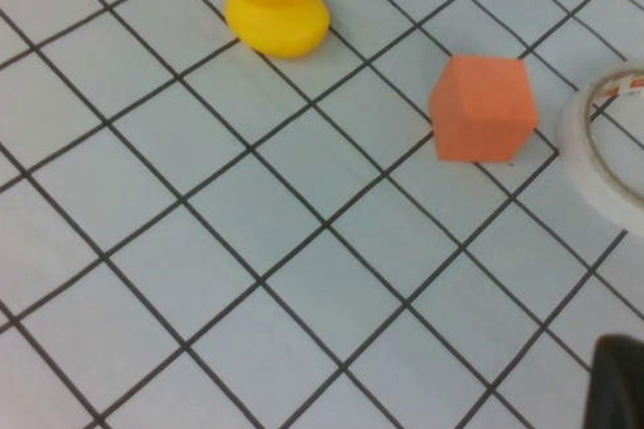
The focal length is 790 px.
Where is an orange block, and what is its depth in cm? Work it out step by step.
Location: (483, 106)
Edge pixels: (430, 108), (535, 108)
Span in pixels = 535 - 430 = 105 px
Real span ~ 5.1 cm
Distance = focal length * real span / span in pixels = 790 * 5.1 / 105 = 38.4 cm
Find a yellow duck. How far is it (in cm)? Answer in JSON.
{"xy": [277, 13], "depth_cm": 36.9}
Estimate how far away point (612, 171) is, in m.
0.375
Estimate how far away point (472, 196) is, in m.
0.372
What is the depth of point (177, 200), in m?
0.338
